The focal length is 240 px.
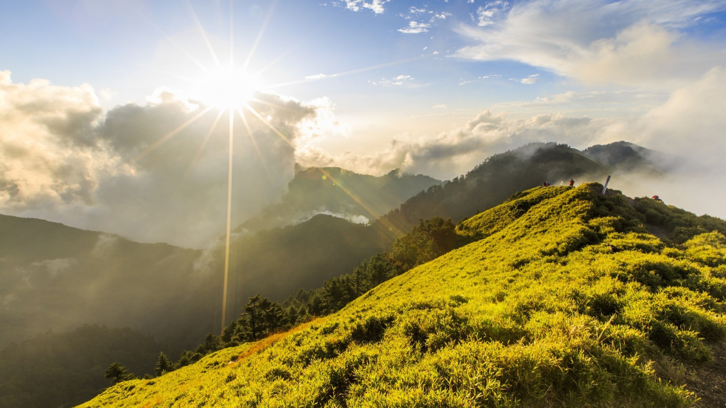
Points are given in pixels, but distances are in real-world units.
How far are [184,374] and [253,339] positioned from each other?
3576cm

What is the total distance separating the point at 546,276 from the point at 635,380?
29.2 feet

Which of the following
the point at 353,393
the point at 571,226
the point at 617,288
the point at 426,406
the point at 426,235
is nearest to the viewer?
the point at 426,406

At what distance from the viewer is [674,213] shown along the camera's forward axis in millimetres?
24344

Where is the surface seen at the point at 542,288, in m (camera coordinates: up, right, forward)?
(-3.72, 7.95, 10.64)

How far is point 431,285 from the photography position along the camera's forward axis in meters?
19.6

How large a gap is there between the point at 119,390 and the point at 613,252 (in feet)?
145

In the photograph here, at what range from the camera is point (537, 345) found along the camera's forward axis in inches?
233

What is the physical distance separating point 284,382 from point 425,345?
490cm

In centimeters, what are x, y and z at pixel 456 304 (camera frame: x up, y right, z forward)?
(-460, 429, 1102)

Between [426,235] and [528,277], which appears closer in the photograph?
[528,277]

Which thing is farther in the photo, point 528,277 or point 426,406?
point 528,277

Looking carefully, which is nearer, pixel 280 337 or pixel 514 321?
pixel 514 321

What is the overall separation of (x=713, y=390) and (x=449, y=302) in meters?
6.94

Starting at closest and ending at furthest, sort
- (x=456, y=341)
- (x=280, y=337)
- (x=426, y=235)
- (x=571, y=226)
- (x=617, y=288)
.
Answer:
1. (x=456, y=341)
2. (x=617, y=288)
3. (x=280, y=337)
4. (x=571, y=226)
5. (x=426, y=235)

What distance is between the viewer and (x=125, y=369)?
6456 cm

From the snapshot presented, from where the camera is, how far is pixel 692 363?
6176mm

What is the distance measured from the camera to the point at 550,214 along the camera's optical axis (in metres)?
27.5

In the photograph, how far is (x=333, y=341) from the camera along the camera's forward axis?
10.0 m

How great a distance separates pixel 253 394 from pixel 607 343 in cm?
1049

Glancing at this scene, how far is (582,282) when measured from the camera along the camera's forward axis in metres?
10.8

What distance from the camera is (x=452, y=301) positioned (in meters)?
11.2

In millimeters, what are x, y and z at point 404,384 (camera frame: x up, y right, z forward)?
(-4213, 964, 5605)
